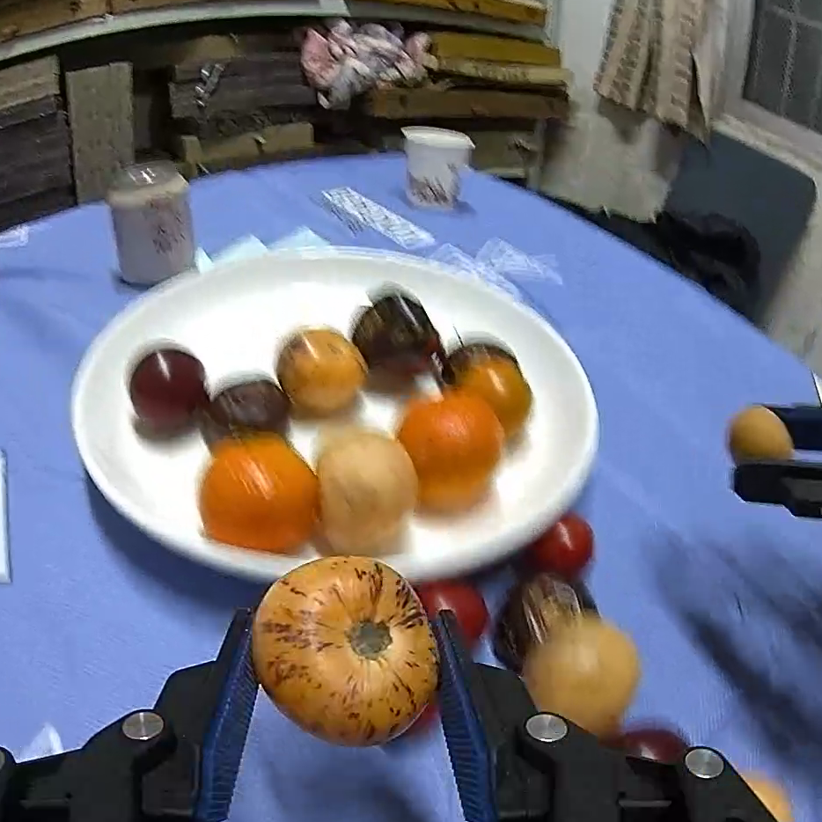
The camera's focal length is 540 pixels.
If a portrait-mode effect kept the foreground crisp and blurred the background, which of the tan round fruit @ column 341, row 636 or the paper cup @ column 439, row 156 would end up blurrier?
the paper cup
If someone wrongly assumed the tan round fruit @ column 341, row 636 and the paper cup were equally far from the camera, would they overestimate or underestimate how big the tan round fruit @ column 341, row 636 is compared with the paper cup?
overestimate
